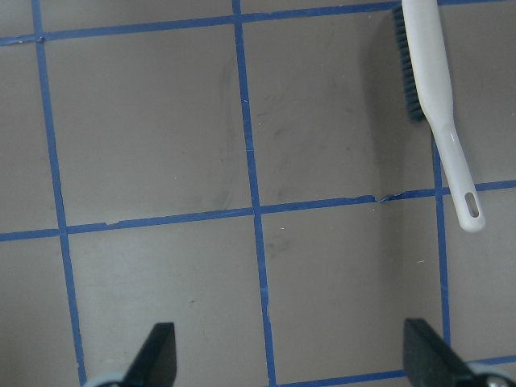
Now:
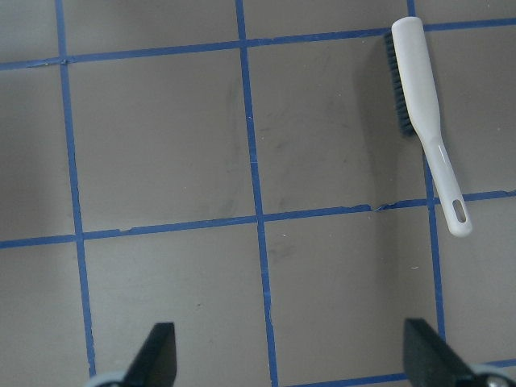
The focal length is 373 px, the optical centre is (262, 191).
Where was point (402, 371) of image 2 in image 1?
[402, 368]
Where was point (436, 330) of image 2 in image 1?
[439, 327]
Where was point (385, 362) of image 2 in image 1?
[387, 358]
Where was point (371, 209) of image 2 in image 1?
[375, 200]
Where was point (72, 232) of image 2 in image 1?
[55, 226]
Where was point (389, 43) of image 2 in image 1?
[398, 19]
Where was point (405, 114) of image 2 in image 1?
[415, 98]
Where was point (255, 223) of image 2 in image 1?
[252, 216]
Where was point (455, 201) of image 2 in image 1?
[467, 194]
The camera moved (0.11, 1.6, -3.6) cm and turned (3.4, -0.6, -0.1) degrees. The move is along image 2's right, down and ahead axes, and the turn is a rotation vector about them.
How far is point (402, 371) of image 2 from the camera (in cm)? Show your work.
Match in image 1: (402, 368)
Lens distortion: small
Without the rotation = (402, 368) rotated by (-3.4, 0.6, 0.1) degrees = (411, 397)
Disparity in y = 397 - 371 = 26 px
Pixels from centre = 397 - 191 = 206 px
Depth = (focal length * move down - pixels from centre * move ahead) / disparity = (373 * 1.6 - 206 * (-3.6)) / 26 = (596.8 - (-741.6)) / 26 = 1338.4 / 26 = 51.5 cm
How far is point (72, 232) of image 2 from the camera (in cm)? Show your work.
Match in image 1: (55, 226)
Lens distortion: small
Without the rotation = (55, 226) rotated by (-3.4, 0.6, 0.1) degrees = (59, 248)
Disparity in y = 248 - 232 = 16 px
Pixels from centre = 248 - 191 = 57 px
Depth = (focal length * move down - pixels from centre * move ahead) / disparity = (373 * 1.6 - 57 * (-3.6)) / 16 = (596.8 - (-205.2)) / 16 = 802 / 16 = 50.1 cm
